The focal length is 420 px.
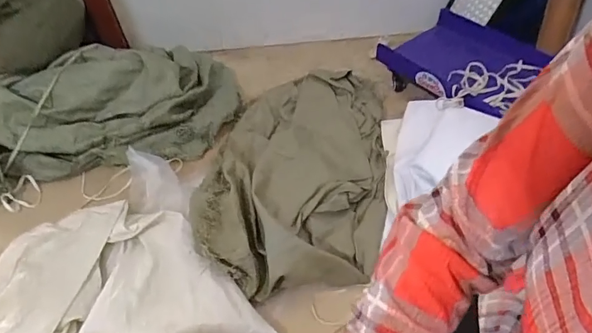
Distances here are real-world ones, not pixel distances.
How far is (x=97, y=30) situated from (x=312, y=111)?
750mm

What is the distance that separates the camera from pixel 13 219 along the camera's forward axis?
0.998m

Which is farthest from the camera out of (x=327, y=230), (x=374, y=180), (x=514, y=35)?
(x=514, y=35)

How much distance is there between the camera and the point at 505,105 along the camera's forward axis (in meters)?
1.101

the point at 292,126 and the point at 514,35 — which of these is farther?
the point at 514,35

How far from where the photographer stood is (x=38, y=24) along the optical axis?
1.124m

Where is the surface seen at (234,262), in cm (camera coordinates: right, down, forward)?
(-12.0, 18.8, 81.8)

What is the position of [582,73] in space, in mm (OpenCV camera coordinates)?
(149, -48, 222)

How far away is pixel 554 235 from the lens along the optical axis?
23.2 cm

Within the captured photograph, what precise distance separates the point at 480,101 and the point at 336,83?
15.33 inches

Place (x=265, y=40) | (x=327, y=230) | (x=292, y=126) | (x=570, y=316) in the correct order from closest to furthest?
(x=570, y=316), (x=327, y=230), (x=292, y=126), (x=265, y=40)

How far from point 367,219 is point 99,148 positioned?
683 mm

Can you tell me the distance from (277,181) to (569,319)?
2.693 feet

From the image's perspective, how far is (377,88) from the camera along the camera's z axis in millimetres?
1324

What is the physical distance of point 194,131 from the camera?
44.20 inches

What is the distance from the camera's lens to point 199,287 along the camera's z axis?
791 millimetres

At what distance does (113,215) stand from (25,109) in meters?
0.401

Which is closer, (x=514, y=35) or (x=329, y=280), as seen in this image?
(x=329, y=280)

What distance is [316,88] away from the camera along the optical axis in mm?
1194

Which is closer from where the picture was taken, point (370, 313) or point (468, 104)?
point (370, 313)

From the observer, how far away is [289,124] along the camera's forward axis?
1.121 metres

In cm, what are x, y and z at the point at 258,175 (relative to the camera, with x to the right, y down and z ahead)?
(-7.9, 2.0, 89.3)
